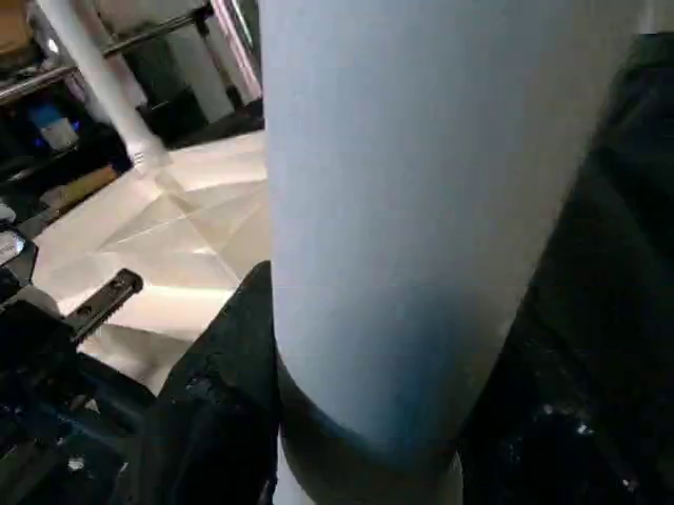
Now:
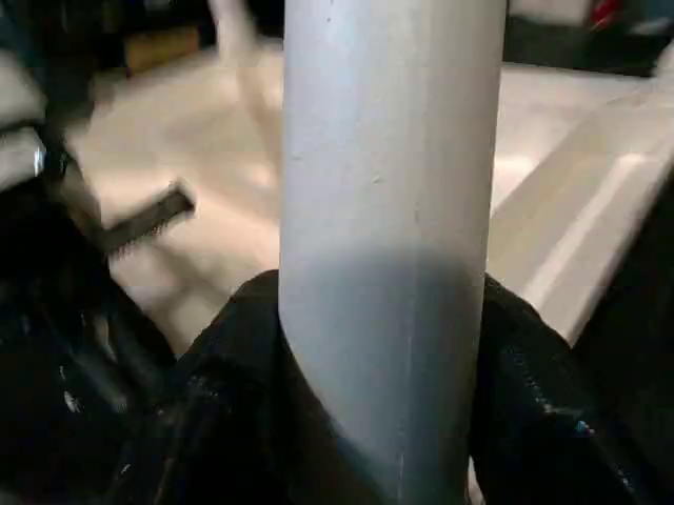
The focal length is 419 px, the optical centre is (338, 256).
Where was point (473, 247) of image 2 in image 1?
moved
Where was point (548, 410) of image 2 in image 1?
on the gripper
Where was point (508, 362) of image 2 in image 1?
on the gripper
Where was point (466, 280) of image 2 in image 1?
on the gripper
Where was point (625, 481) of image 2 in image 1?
on the gripper
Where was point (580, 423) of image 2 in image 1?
on the gripper
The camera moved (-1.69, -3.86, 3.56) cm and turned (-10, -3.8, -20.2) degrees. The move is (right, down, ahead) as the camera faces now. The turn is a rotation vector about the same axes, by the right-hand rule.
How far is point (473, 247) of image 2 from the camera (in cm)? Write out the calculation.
In image 1: it moved, so can't triangulate
Depth ≈ 7.2 cm
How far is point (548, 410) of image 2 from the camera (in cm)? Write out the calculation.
In image 1: it moves with the camera, so can't triangulate
Depth ≈ 6.5 cm
